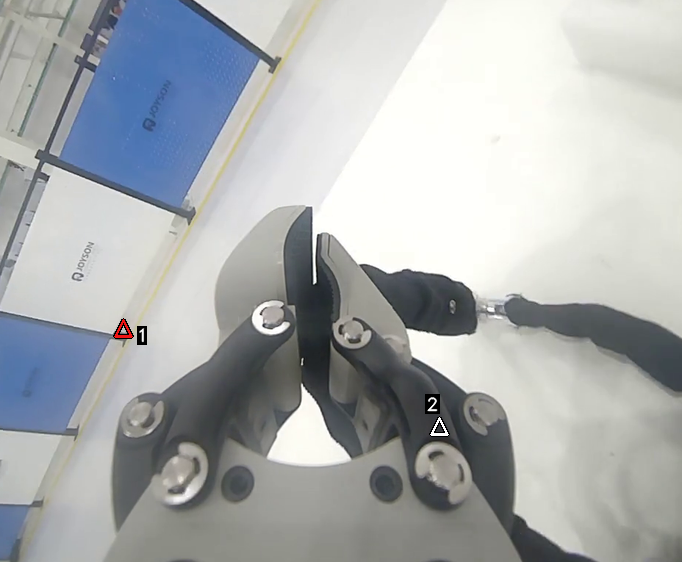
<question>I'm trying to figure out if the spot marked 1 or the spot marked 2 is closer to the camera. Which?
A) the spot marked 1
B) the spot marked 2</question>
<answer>B) the spot marked 2</answer>
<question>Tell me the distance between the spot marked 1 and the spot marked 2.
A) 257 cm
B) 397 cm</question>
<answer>B) 397 cm</answer>
